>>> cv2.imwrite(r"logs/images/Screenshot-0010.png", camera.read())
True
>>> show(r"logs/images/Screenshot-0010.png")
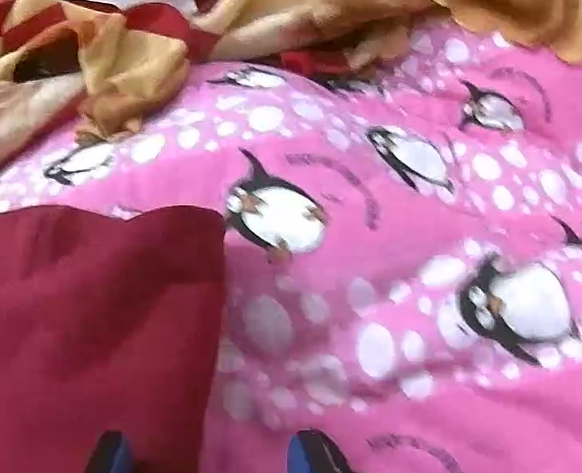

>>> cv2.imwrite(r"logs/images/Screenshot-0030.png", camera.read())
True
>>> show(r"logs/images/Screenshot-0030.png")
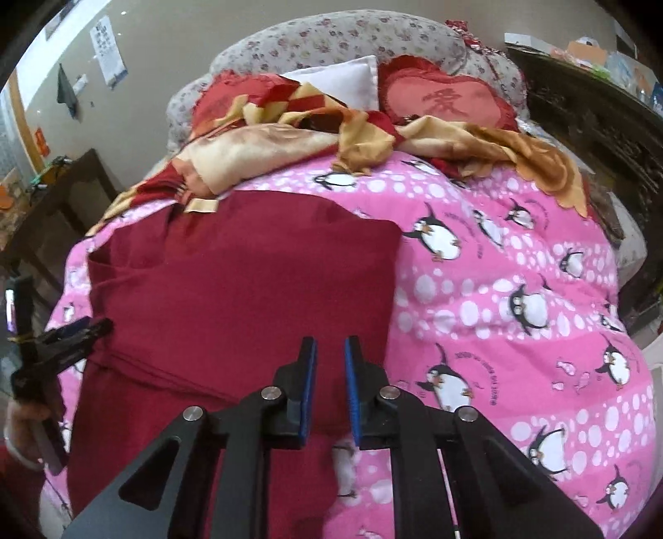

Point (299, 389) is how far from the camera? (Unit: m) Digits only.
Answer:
0.077
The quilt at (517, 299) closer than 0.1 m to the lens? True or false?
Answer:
False.
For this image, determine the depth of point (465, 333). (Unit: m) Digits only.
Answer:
0.192
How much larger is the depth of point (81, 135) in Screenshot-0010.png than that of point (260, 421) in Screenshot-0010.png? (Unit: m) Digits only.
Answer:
0.103
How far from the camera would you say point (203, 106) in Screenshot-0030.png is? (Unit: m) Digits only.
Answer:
0.603
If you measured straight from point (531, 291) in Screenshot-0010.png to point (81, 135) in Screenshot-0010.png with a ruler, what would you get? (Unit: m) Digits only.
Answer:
0.260
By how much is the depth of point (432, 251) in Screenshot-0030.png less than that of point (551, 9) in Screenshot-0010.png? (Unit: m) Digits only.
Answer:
0.070
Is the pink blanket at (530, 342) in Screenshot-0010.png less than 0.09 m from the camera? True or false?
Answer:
False.
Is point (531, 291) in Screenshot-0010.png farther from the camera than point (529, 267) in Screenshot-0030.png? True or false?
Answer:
False.
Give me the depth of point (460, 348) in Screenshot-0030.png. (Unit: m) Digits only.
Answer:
0.189
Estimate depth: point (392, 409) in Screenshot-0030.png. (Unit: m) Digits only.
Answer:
0.070
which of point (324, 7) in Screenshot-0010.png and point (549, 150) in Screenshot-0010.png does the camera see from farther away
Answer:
point (324, 7) in Screenshot-0010.png
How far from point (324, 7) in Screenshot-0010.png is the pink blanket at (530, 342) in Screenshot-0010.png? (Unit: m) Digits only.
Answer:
0.275
